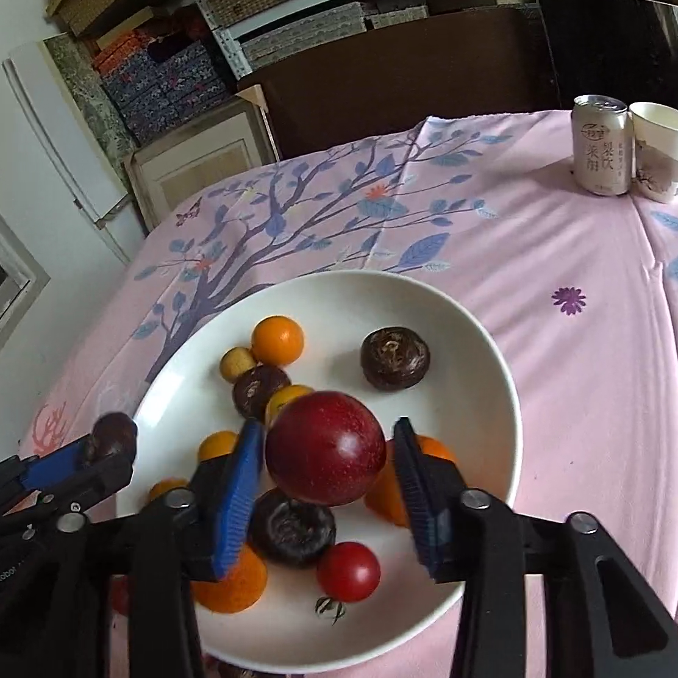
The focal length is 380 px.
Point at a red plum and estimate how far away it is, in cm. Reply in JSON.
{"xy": [324, 448], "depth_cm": 10.5}
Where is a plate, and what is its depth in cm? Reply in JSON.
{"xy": [479, 363], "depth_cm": 18.8}
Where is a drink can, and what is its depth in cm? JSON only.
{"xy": [600, 145], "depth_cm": 24.0}
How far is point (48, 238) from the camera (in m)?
1.031
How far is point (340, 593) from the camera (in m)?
0.138
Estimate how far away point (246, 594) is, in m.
0.148
